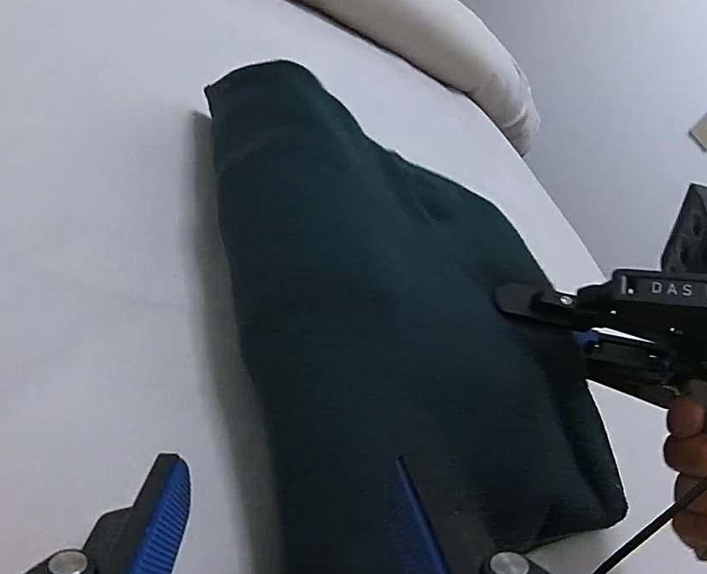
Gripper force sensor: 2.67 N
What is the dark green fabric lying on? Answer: A white, sheet-like surface
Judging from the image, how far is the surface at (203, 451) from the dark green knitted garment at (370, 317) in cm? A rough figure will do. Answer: The 3D distance between the surface at (203, 451) and the dark green knitted garment at (370, 317) comes to 9 cm.
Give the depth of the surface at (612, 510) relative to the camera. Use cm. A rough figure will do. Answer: The surface at (612, 510) is at a depth of 26 cm.
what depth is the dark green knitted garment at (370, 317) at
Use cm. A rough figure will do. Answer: From where the picture was taken, the dark green knitted garment at (370, 317) is about 22 cm away.
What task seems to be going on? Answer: Hand-held grippers are being used to fold or handle a dark green cloth item.
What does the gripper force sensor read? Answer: 2.67 N
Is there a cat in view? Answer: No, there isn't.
